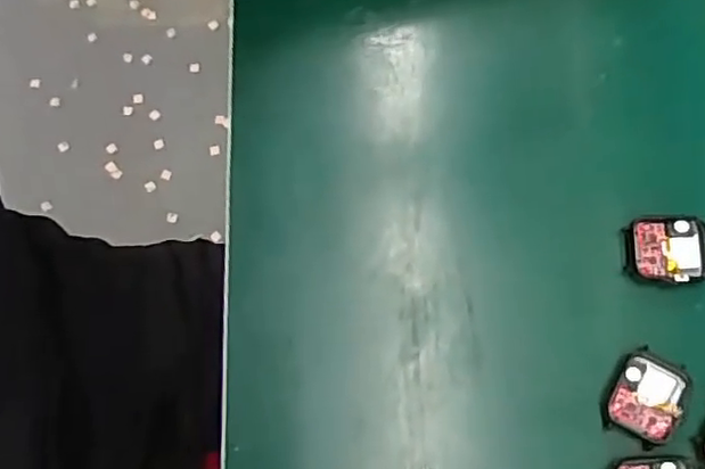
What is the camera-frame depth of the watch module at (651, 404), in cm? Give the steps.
Opposite edges: (667, 363), (630, 434)
Actual span parallel to the image plane ≈ 4.3 cm
Span in pixels = √((667 − 630)² + (434 − 363)²) = 80 px
Focal length ≈ 710 px
Depth = focal length × actual span ÷ span in pixels = 710 × 4.3 ÷ 80 = 38.2 cm
